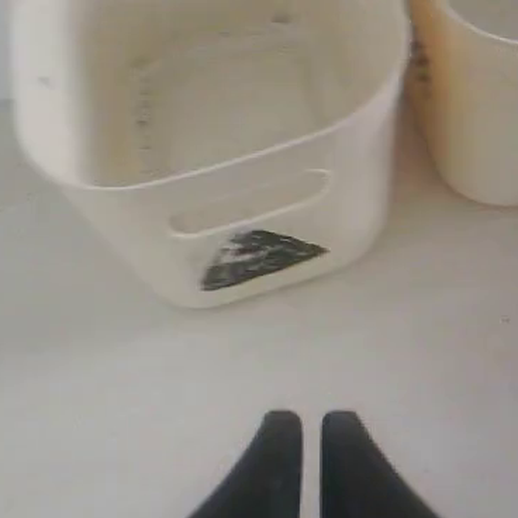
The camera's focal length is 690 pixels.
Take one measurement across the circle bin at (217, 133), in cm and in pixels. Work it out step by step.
Actual size: about 17.8 cm
Opposite edges: (27, 153), (392, 153)
Apparent size = 392 - 27 = 365 px
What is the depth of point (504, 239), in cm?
42.5
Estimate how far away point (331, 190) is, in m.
0.339
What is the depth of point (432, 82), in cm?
36.5
